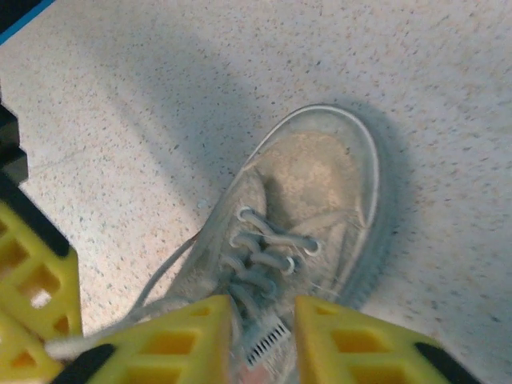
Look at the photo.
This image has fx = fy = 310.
What lateral correction lines the TCP up with the shoe near [320, 176]? In centimetres, please.
Right 3.4 centimeters.
How far is the shoe near [320, 176] beyond where the jaws currently end, along the gripper axis? In centimetres, please.
~9.4 centimeters.
